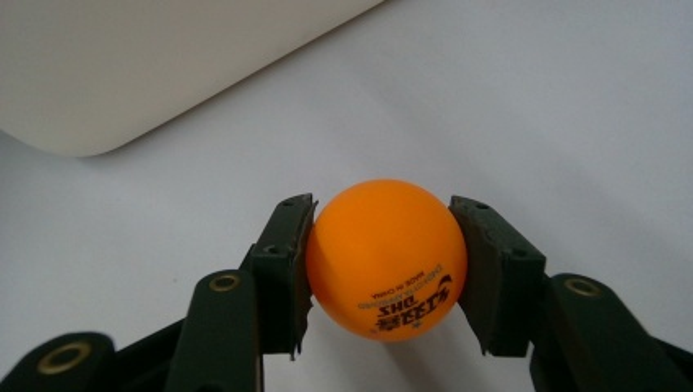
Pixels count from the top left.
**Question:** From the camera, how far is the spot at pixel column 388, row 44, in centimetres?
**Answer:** It's 18.5cm away.

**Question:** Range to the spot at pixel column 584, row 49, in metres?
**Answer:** 0.173m, roughly.

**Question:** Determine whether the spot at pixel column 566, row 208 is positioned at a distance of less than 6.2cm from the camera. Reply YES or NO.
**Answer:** NO.

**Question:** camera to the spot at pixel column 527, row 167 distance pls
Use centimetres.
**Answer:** About 14.7cm.

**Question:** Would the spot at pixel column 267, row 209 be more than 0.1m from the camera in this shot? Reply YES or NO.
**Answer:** YES.

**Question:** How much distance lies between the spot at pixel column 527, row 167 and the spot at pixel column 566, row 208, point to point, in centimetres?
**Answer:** They're about 2.2cm apart.

